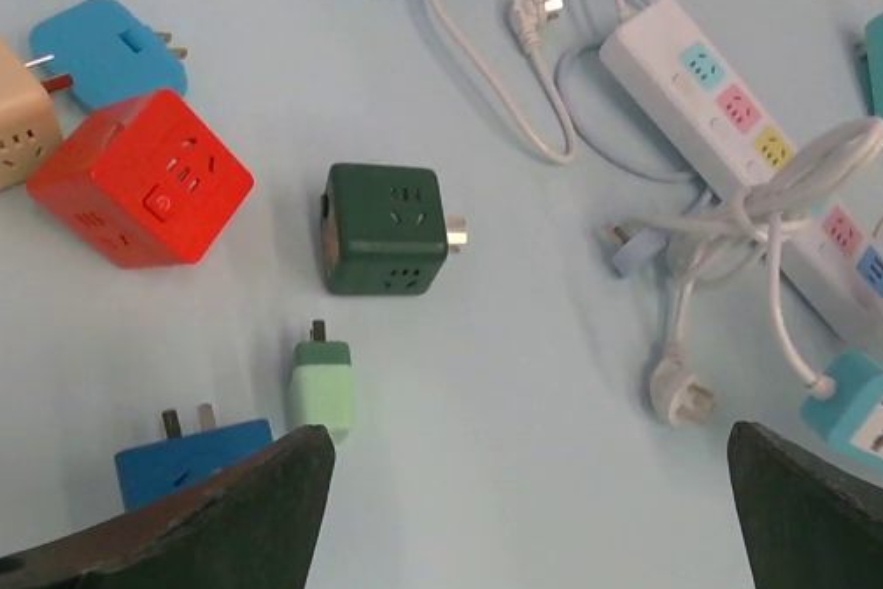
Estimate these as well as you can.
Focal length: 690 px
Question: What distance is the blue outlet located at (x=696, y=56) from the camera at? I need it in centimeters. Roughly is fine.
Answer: 51cm

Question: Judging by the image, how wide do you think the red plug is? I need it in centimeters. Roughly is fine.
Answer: 8cm

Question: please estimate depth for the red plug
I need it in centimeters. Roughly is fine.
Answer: 29cm

